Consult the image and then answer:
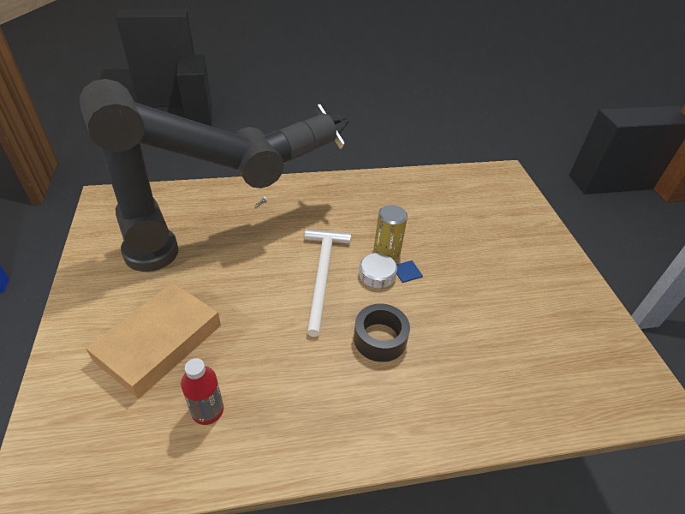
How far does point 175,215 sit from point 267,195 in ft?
0.796

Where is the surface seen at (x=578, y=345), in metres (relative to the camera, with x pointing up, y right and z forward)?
(-0.185, 0.492, 1.022)

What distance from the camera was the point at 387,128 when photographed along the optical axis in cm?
278.6

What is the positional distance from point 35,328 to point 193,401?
124.0cm

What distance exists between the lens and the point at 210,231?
120.7 cm

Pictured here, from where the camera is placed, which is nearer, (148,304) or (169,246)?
(148,304)

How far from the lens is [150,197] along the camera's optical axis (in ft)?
3.345

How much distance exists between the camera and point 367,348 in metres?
0.951

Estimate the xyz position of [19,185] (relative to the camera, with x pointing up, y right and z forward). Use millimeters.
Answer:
(330, -1493, 2264)

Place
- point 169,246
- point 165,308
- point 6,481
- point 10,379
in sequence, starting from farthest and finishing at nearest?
point 10,379
point 169,246
point 165,308
point 6,481

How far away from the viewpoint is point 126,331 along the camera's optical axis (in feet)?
3.072

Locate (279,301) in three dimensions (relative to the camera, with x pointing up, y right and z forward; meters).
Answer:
(-0.096, -0.137, 1.065)

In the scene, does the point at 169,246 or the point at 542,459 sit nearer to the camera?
the point at 542,459

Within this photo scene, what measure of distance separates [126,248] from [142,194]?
0.174 meters

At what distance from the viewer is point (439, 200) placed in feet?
4.395

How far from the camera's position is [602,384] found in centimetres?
96.0

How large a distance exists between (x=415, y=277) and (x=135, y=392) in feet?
2.050

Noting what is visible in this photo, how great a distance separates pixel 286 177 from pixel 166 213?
338 mm

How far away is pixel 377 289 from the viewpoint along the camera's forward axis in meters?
1.102

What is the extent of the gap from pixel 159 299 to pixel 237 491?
1.346 feet

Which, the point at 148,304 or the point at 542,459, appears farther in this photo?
the point at 148,304

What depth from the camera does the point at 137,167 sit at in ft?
3.127

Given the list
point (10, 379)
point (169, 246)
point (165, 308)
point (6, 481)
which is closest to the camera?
point (6, 481)
